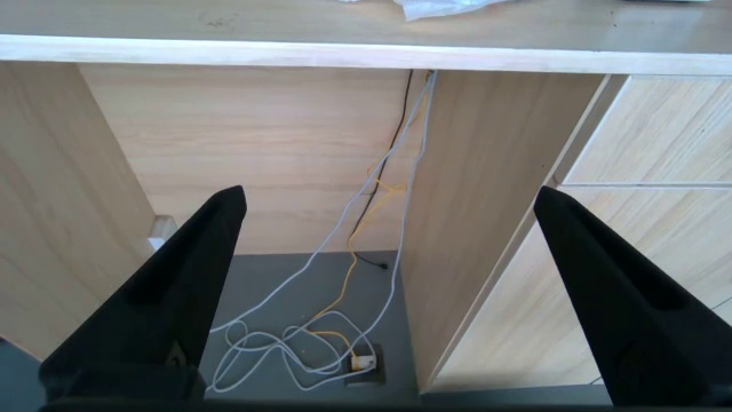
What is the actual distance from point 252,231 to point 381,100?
59.2cm

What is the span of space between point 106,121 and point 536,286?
95.0 cm

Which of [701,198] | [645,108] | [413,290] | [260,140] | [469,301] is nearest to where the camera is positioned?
[645,108]

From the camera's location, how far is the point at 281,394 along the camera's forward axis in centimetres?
102.3

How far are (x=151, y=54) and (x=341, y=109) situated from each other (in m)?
0.642

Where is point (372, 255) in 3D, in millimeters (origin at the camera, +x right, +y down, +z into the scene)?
(12, 140, 1268)

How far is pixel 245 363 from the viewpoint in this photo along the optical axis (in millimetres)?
1055

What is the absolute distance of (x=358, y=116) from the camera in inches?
35.13

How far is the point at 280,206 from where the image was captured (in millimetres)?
1104

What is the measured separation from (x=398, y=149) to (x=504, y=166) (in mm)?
471

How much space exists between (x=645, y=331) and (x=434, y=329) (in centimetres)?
82.5

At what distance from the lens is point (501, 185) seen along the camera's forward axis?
525 millimetres

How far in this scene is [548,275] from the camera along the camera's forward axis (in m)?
0.532

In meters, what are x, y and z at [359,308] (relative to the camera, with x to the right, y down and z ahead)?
(-0.027, 0.288, 1.158)

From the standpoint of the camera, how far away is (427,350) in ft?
3.035

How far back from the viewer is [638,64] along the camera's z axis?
0.953 ft

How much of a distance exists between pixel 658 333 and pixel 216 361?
1156 mm

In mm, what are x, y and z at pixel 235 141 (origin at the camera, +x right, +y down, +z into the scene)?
(-326, -177, 925)

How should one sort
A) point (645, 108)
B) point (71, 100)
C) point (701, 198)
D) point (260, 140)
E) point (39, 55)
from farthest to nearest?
point (260, 140), point (71, 100), point (701, 198), point (645, 108), point (39, 55)

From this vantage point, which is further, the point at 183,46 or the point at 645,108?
the point at 645,108

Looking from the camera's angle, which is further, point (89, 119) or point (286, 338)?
point (286, 338)

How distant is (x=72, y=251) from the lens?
0.745 meters
